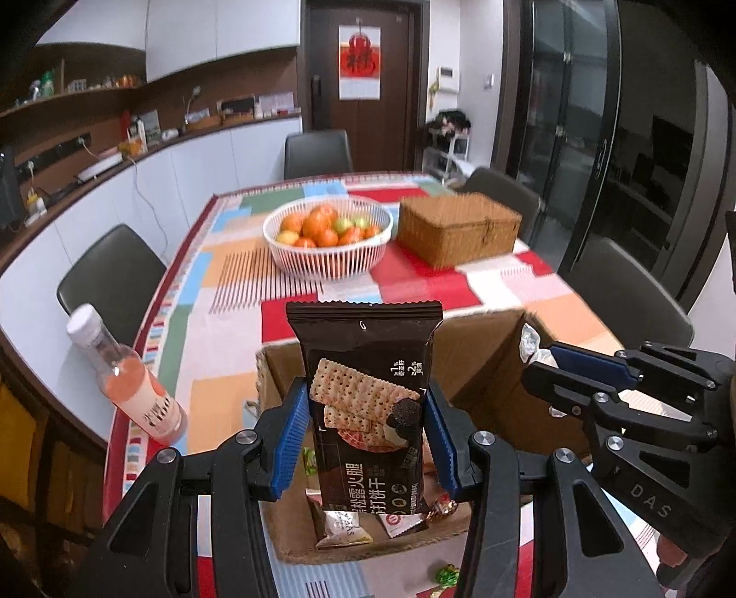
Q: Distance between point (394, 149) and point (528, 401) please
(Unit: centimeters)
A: 244.4 cm.
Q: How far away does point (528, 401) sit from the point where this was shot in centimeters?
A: 23.4 cm.
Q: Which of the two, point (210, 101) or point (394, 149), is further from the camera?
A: Point (394, 149).
